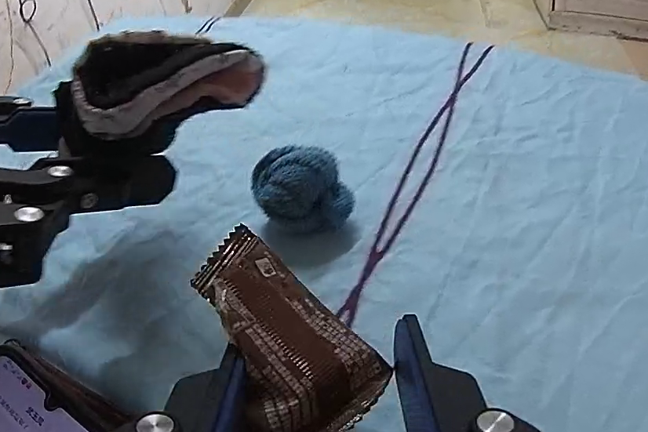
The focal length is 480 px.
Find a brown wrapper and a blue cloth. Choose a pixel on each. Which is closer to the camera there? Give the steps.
Brown wrapper: at (313, 380), depth: about 10.6 cm
Blue cloth: at (296, 186), depth: about 17.9 cm
Comparison: 10.6 < 17.9
Answer: brown wrapper
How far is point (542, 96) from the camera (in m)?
0.235
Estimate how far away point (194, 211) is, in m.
0.211
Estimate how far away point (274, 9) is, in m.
2.222
